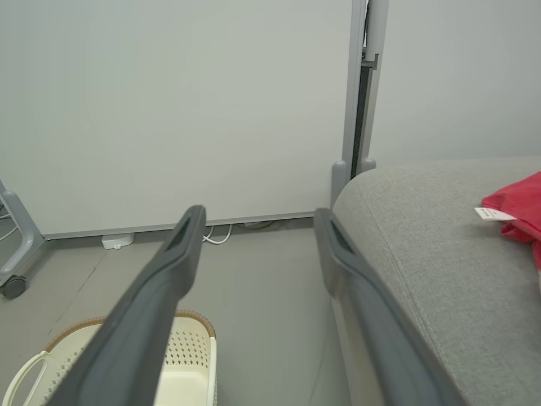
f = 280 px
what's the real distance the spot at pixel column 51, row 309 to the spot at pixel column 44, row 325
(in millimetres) My estimate is 48 mm.
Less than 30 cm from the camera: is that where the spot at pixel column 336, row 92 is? Nope
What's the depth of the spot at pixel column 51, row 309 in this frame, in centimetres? The camera is 68 cm from the spot at pixel column 51, row 309.
